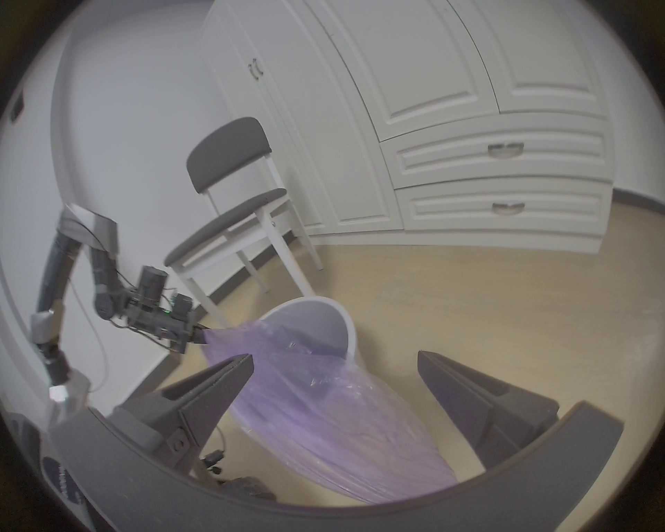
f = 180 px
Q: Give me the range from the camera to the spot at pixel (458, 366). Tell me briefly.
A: It's 64 millimeters away.
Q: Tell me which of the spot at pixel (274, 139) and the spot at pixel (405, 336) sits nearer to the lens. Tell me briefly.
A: I'd say the spot at pixel (405, 336).
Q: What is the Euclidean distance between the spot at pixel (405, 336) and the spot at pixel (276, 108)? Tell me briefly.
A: Roughly 1058 millimeters.
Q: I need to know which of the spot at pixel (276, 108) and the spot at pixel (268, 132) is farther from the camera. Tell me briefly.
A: The spot at pixel (268, 132) is further.
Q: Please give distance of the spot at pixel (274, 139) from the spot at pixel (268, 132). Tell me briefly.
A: They're about 60 millimeters apart.
